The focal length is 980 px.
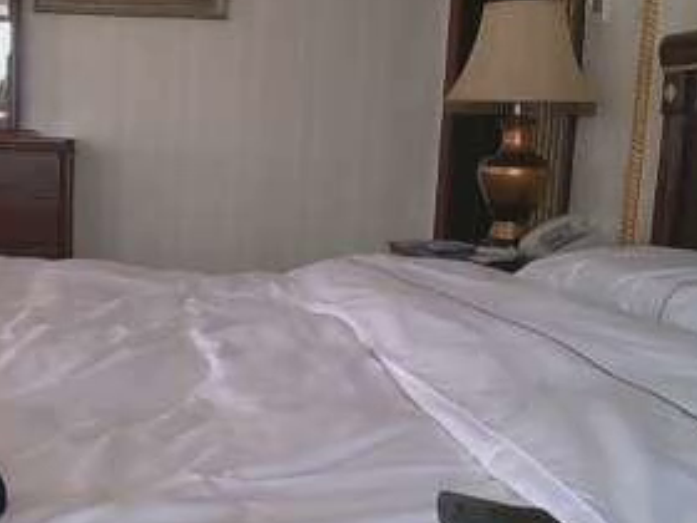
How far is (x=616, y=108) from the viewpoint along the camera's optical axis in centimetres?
288.1

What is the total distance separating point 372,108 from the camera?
4132 millimetres

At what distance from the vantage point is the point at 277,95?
4.026m

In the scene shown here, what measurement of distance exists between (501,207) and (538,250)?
1.204ft

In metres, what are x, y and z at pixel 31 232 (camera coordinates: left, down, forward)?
(1.141, -0.105, 3.387)

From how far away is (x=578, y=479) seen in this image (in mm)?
787

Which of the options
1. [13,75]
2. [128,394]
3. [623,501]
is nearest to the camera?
[623,501]

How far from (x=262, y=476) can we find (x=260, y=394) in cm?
25.5

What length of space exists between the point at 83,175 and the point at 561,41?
193.9cm

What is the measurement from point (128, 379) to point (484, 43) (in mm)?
2055

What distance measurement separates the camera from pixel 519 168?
2927 millimetres

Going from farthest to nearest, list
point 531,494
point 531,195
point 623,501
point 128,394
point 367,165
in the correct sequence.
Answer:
point 367,165 > point 531,195 > point 128,394 > point 531,494 > point 623,501

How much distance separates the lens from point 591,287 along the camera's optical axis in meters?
2.090

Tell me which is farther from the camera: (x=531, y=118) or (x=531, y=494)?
(x=531, y=118)

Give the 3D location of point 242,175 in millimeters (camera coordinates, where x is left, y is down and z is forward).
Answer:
(442, -354, 4027)

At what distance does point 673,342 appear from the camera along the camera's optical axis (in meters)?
1.188

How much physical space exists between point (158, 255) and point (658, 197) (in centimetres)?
208.1

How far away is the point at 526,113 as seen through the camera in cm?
299.5

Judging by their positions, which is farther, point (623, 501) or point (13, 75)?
point (13, 75)

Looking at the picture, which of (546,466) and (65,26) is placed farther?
(65,26)

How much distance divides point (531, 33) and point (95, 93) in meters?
1.800

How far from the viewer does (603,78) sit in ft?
9.729

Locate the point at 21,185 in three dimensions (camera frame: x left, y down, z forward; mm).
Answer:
(1167, -275, 3357)
